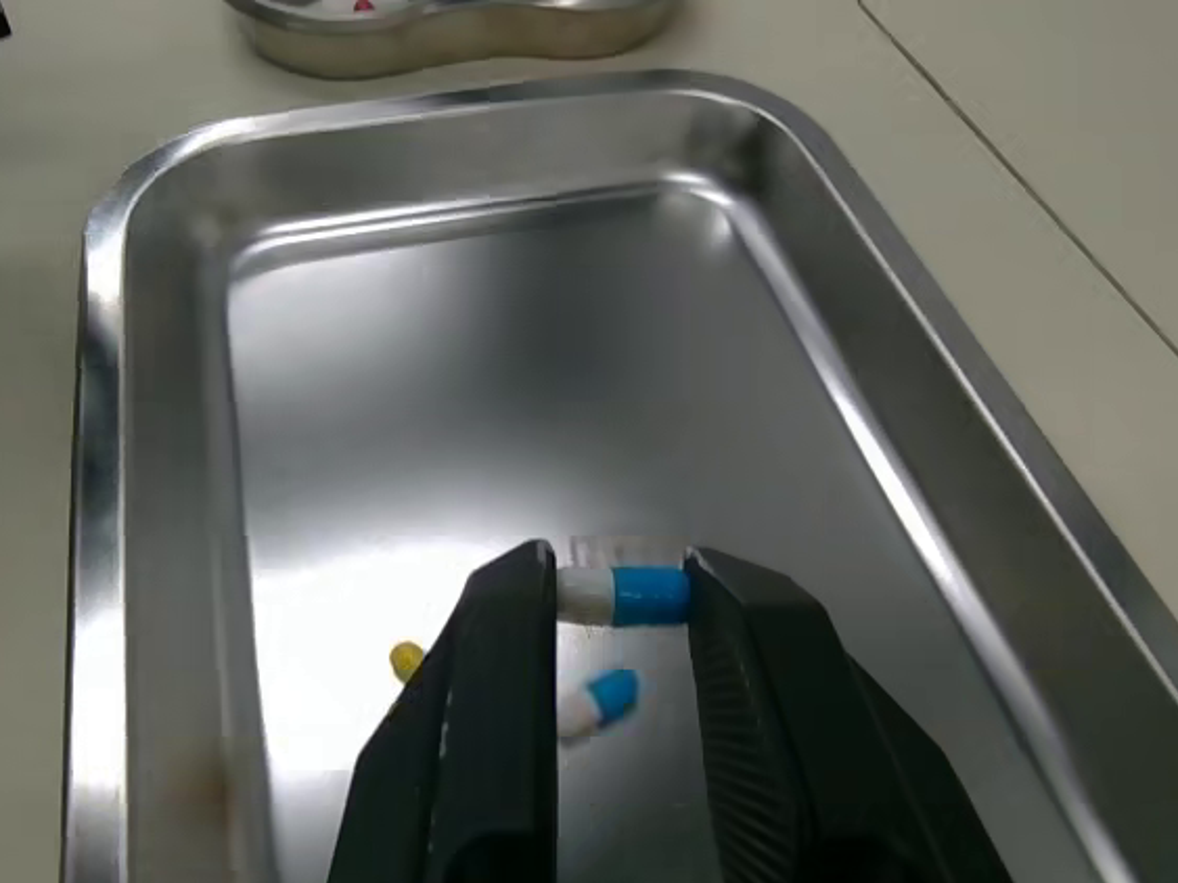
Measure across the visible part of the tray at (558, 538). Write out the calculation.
Actual size ≈ 21.8 cm
Endpoints: (75, 539), (1113, 537)
Size in pixels = √((1113 - 75)² + (539 - 537)²) = 1038 px
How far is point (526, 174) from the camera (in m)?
0.253
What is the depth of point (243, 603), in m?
0.179
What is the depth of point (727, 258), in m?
0.249
